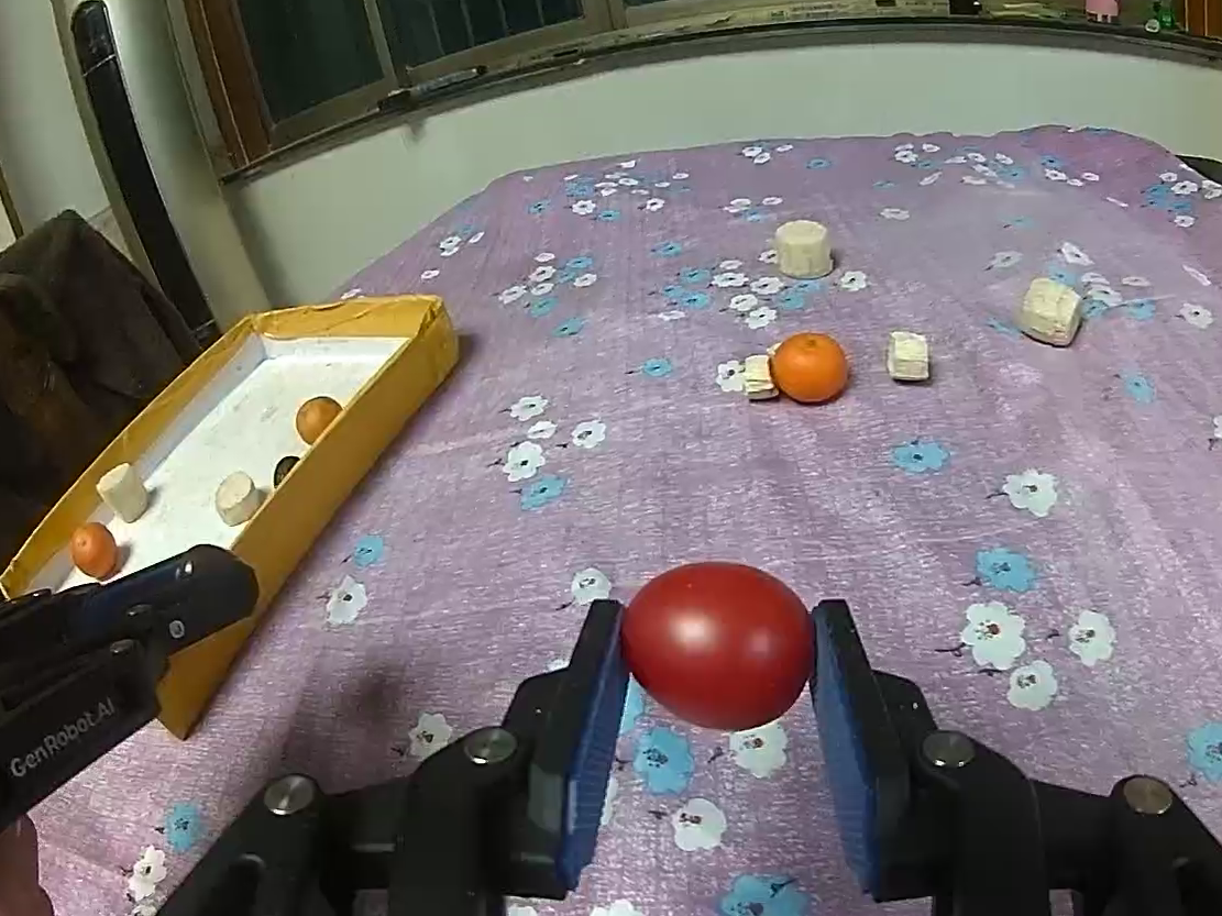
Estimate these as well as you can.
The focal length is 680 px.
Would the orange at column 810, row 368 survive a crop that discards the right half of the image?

No

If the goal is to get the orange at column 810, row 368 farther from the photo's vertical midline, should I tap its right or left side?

Left

